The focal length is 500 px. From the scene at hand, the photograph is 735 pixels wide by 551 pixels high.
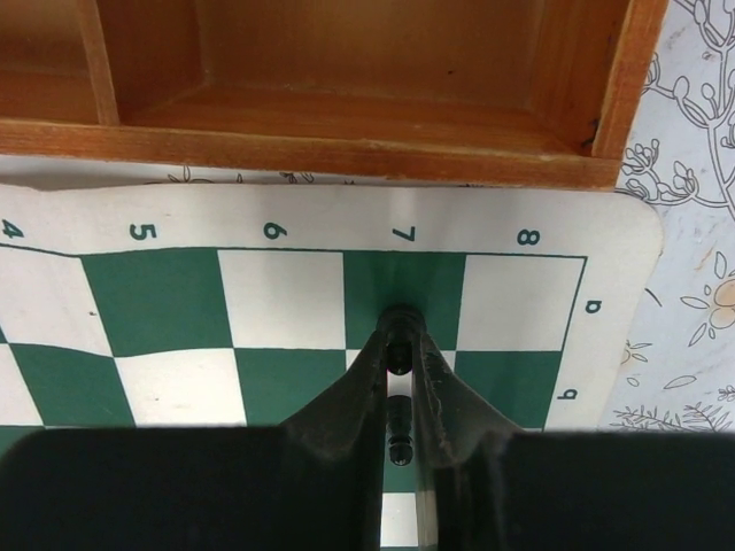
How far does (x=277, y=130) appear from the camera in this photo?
0.297 feet

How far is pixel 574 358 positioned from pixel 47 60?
0.174 m

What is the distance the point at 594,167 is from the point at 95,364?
16.2 centimetres

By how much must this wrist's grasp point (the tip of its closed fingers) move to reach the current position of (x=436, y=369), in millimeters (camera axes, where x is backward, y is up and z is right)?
(43, 0, 5)

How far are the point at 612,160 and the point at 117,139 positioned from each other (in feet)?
0.283

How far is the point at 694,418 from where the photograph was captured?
0.596ft

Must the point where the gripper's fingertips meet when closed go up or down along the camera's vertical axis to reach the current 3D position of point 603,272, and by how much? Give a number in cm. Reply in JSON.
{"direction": "up", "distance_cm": 2.1}

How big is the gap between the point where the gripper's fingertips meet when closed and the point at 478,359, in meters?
0.035

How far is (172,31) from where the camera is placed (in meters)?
0.105

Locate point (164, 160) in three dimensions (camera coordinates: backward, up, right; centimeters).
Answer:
(-8.9, 2.0, -3.5)

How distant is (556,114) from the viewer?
10.3 centimetres

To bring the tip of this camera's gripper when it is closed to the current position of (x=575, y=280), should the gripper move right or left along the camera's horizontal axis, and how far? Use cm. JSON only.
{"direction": "right", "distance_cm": 5.5}

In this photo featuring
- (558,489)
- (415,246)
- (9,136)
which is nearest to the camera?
(558,489)

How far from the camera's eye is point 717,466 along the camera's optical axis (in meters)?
0.030

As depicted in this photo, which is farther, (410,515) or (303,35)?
(410,515)

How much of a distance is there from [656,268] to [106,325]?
0.175 metres

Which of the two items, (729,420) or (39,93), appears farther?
(729,420)

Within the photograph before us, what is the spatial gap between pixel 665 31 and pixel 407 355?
4.28 inches

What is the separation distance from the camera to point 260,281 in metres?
0.155

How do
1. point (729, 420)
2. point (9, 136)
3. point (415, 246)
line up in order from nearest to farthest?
point (9, 136) < point (415, 246) < point (729, 420)

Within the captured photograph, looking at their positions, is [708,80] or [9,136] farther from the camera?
[708,80]

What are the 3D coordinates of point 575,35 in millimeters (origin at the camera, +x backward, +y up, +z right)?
(-93, 47, 41)

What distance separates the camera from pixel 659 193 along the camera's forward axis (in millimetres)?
139

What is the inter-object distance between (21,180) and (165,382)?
0.075 metres

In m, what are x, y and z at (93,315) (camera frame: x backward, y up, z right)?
(-0.159, -0.012, -0.084)

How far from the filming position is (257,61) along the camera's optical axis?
123mm

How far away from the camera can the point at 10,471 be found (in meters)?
0.034
